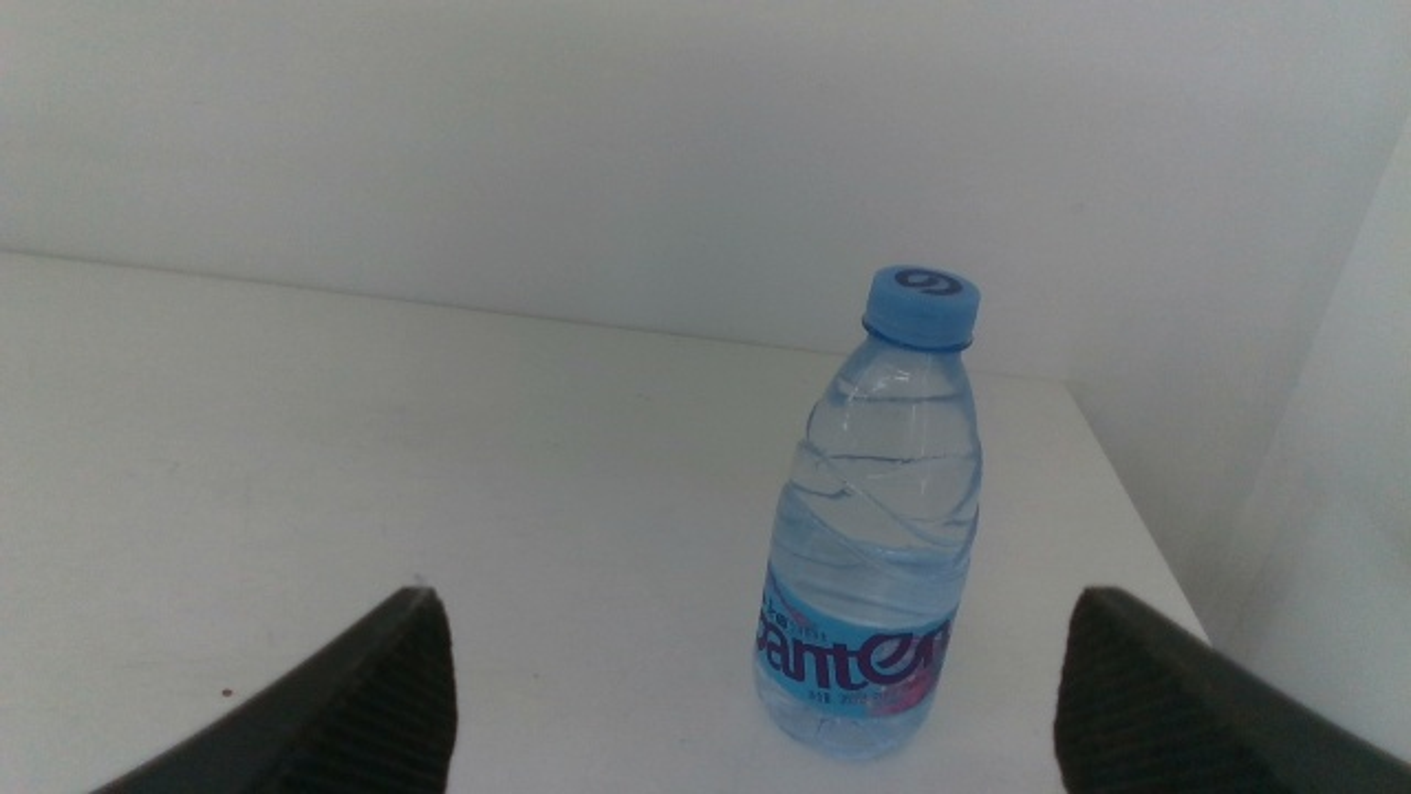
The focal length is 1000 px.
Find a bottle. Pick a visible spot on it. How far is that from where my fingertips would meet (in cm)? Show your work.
Where the fingertips would meet: pixel (761, 660), depth ≈ 11.9 cm
Bottle: pixel (878, 497), depth ≈ 30.1 cm
Ahead = object depth - fingertip depth = 30.1 - 11.9 = 18.2 cm
Right of the fingertips ≈ 4.5 cm
Down from the fingertips ≈ -0.1 cm
Distance = √(ahead² + right² + down²) = √(18.2² + 4.5² + (-0.1)²) = 18.7 cm
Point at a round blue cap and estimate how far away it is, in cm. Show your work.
Position in the image: (922, 301)
Edges: (868, 296), (976, 320)
Span in the image = √((976 - 868)² + (320 - 296)²) = 111 px
Actual span ≈ 3.1 cm
Distance from the camera = focal length × actual span / span in the image = 1000 × 3.1 / 111 = 27.9 cm
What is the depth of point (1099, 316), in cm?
63.3
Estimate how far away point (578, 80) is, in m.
0.586
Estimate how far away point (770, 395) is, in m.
0.596
